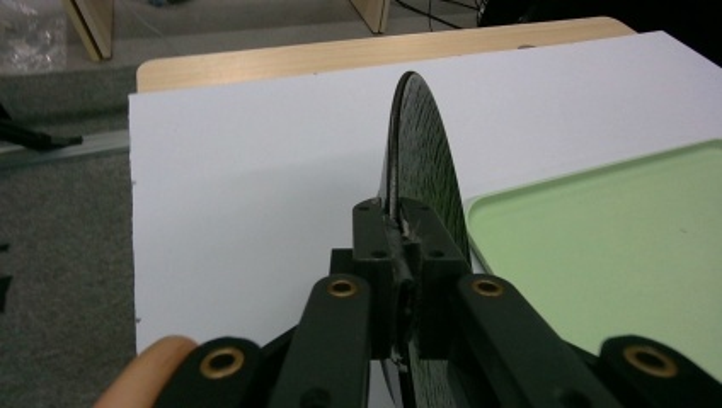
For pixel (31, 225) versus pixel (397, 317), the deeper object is pixel (31, 225).
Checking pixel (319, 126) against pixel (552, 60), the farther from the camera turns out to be pixel (552, 60).
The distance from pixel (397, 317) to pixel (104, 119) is 1649 mm.
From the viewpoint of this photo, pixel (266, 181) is 337 mm away.
